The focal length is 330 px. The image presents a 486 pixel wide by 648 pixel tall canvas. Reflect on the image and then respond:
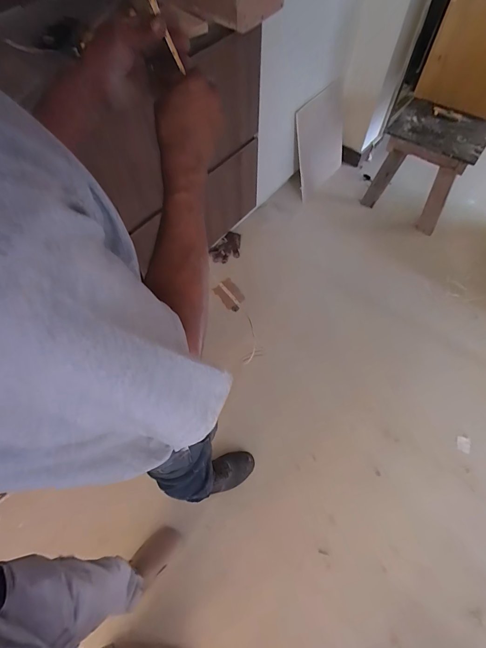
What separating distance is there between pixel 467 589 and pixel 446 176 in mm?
1509

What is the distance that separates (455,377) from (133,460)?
1.299 m

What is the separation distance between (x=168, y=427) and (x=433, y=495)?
1.339 m

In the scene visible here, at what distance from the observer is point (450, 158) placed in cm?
130.5

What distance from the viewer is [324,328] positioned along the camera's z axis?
132.5 centimetres

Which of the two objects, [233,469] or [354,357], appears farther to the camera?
[354,357]

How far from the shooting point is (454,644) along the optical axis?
96.4cm

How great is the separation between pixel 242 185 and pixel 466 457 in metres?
1.397

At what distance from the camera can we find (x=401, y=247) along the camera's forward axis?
172.9cm

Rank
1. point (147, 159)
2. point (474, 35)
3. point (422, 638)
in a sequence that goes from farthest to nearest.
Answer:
point (474, 35) → point (422, 638) → point (147, 159)

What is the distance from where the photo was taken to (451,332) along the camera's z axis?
4.334ft

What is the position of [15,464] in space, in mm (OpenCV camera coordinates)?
(-699, 432, 1003)

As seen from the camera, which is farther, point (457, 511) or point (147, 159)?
point (457, 511)

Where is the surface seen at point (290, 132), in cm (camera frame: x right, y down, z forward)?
(22.1, -89.2, 152.6)

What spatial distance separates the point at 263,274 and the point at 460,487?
112.4 cm

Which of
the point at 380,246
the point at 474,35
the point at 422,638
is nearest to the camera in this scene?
the point at 422,638

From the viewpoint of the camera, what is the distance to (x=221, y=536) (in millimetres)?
1174

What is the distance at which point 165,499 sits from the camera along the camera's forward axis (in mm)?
1168

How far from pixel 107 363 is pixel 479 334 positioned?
5.140ft

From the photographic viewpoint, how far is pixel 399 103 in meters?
1.886

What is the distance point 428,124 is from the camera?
133.4 centimetres

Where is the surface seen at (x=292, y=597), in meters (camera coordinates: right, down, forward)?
(0.164, 0.904, 1.078)

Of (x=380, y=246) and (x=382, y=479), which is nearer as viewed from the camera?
(x=382, y=479)
